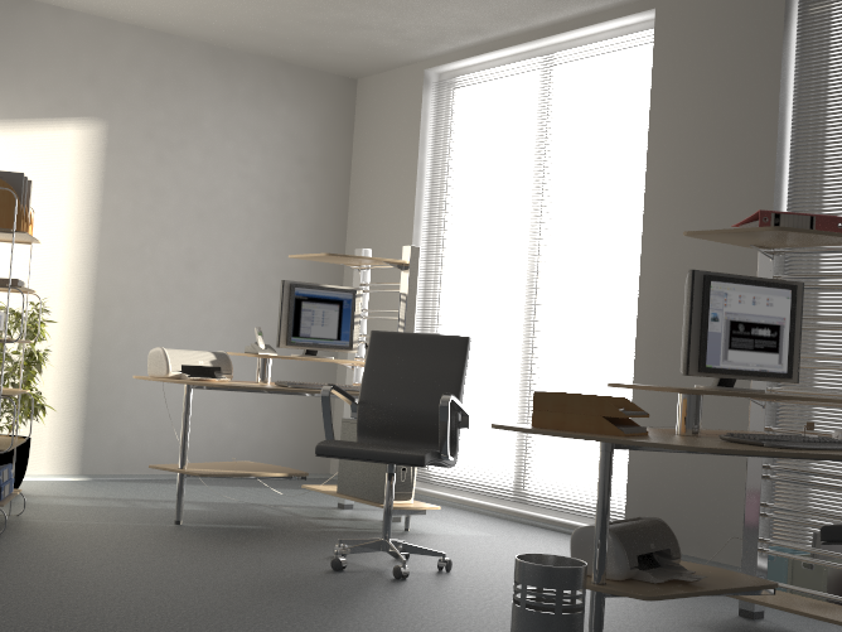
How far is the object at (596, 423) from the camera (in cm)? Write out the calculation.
Edge pixels: (532, 422), (646, 427)
True span ≈ 37.0 cm
Span in pixels = √((646 - 532)² + (427 - 422)²) = 114 px
Focal length ≈ 1120 px
Depth = focal length × true span / span in pixels = 1120 × 37.0 / 114 = 363.5 cm
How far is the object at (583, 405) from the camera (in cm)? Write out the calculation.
Edge pixels: (532, 407), (647, 412)
True span ≈ 37.1 cm
Span in pixels = √((647 - 532)² + (412 - 407)²) = 115 px
Depth = focal length × true span / span in pixels = 1120 × 37.1 / 115 = 361.3 cm
